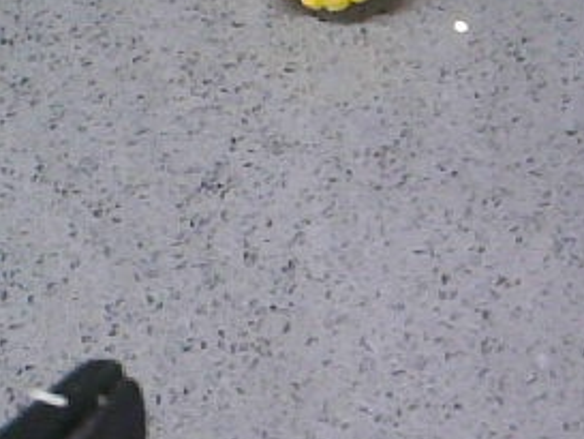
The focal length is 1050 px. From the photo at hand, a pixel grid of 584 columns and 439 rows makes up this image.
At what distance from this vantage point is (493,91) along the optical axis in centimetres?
30.9

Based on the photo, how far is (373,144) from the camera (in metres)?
0.30

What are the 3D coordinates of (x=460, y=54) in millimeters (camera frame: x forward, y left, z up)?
(318, -52, 50)

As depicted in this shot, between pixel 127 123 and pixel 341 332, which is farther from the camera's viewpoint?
pixel 127 123

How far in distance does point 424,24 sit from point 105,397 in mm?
240

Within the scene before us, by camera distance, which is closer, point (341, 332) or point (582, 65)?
point (341, 332)

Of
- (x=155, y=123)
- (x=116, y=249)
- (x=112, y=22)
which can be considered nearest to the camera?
(x=116, y=249)

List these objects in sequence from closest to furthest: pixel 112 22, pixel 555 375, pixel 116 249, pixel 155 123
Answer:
pixel 555 375, pixel 116 249, pixel 155 123, pixel 112 22

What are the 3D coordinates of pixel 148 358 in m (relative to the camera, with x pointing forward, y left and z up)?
(0.277, 0.035, -0.035)

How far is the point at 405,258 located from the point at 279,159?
49mm

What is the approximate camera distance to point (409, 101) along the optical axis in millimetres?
311

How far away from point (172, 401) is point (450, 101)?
116mm

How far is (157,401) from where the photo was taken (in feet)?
0.89

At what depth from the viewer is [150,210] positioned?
0.30 metres

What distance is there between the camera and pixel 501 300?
0.896 feet

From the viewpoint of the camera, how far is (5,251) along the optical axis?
0.30m

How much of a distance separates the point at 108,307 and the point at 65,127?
0.06 m

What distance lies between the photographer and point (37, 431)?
10.0 centimetres

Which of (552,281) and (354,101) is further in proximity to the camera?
(354,101)

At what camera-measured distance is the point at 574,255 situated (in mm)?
277

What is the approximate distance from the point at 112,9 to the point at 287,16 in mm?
56

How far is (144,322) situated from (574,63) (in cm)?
14.6

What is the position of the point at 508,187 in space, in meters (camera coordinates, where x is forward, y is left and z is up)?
(0.291, -0.060, 0.009)
